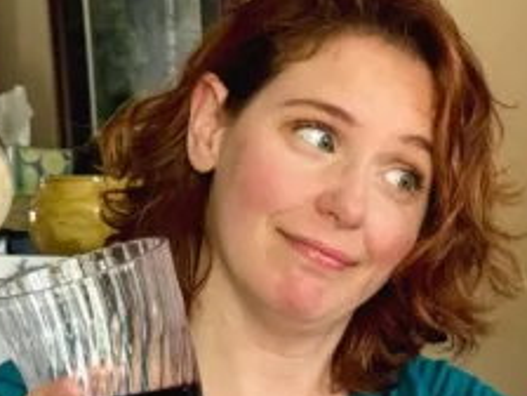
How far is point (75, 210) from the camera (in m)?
1.777
